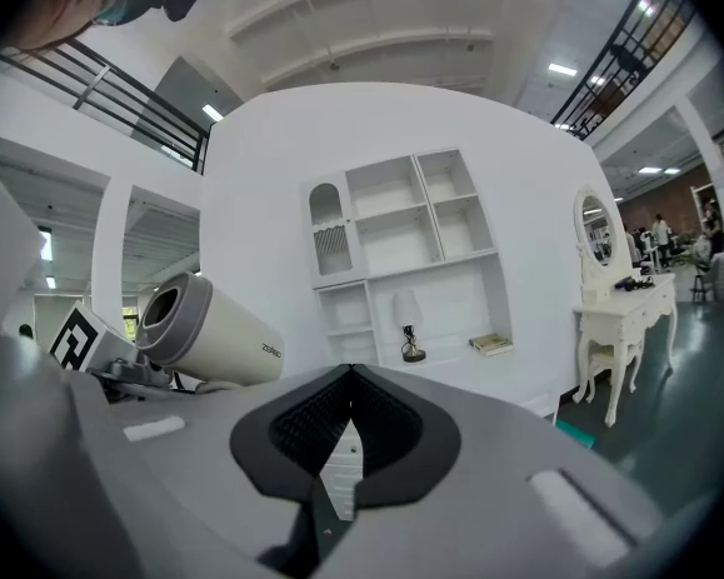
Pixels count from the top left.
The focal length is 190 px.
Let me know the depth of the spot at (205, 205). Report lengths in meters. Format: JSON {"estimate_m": 1.501}
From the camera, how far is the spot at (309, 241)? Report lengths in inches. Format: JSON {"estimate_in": 38.9}
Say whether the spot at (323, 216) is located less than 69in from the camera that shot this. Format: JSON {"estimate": true}
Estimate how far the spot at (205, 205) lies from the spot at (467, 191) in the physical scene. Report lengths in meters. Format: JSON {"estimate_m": 2.319}
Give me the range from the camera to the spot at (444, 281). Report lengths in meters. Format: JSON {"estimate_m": 1.114}
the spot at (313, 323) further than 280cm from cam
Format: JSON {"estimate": false}
